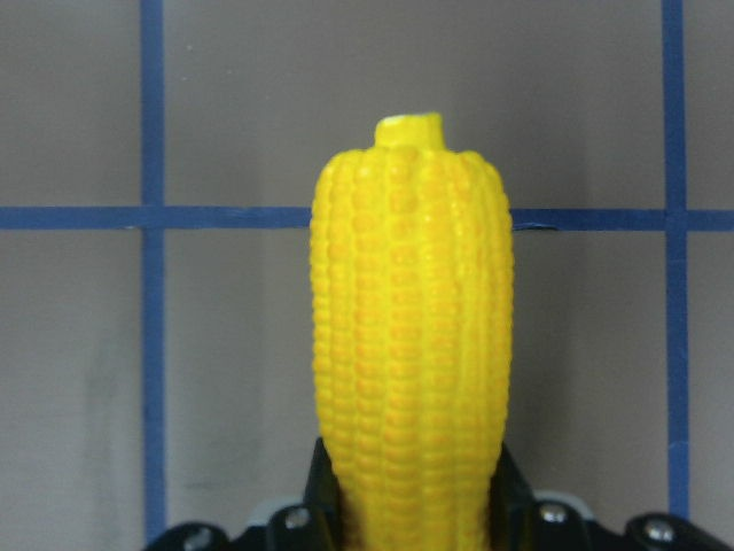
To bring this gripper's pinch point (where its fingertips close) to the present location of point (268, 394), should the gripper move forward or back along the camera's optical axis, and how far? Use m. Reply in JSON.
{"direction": "forward", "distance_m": 0.068}

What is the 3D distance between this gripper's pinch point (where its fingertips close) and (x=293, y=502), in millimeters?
51

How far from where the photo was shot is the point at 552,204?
233 millimetres

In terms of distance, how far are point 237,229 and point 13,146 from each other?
0.330 feet

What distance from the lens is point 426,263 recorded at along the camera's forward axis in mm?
115

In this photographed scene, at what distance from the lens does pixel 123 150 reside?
8.89 inches

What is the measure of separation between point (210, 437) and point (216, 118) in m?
0.137

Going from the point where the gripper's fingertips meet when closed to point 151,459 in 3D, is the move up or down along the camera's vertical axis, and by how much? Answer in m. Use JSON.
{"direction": "down", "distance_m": 0.020}

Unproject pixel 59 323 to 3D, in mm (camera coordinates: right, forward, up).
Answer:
(-131, 225, -19)

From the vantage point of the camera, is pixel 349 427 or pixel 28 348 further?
pixel 28 348

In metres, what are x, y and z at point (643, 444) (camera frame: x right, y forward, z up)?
(0.122, 0.235, -0.074)

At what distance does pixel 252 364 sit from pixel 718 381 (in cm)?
20.6

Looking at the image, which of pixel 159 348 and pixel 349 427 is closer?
pixel 349 427

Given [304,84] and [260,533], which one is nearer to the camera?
[260,533]

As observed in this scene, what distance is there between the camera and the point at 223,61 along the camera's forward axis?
22.8 cm

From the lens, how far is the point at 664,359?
0.235 m

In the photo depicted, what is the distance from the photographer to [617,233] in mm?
234

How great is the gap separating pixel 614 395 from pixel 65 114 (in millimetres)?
266

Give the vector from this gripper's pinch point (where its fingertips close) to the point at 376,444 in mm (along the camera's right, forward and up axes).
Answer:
(-10, -40, 20)

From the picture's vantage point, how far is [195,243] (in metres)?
0.227

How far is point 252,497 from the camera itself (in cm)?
22.9

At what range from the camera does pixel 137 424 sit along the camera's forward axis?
0.744 feet

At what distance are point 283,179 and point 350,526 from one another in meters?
0.146

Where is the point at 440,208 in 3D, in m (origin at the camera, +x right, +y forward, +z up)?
(0.016, 0.117, 0.015)
